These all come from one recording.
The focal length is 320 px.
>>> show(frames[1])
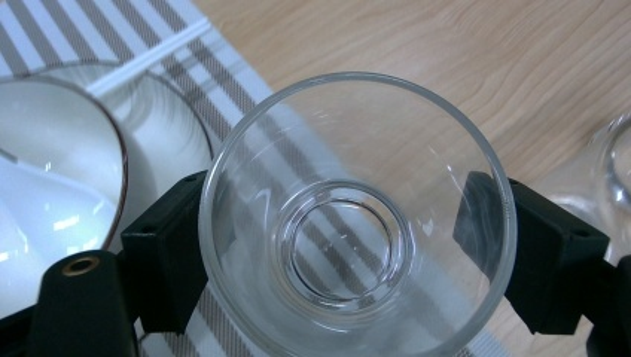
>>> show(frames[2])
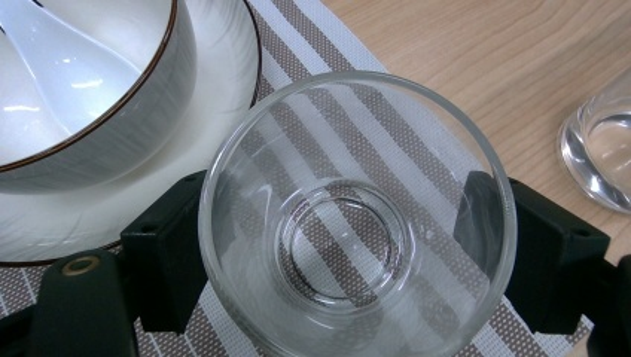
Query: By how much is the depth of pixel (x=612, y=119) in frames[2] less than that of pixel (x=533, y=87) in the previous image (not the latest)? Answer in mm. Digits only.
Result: 49
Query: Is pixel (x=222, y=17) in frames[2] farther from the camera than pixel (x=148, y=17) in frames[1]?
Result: Nope
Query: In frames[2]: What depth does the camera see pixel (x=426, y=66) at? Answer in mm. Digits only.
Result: 188
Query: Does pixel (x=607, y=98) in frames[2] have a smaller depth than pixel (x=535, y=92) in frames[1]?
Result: Yep
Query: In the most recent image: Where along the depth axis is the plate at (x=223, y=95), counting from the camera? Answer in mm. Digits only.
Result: 175
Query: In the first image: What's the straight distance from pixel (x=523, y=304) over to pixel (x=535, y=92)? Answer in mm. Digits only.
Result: 187
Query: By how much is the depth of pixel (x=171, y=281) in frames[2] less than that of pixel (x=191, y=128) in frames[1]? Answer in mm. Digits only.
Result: 121
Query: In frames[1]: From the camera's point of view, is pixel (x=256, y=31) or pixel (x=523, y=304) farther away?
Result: pixel (x=256, y=31)
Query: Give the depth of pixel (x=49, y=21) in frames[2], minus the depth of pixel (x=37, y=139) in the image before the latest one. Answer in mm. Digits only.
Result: -31
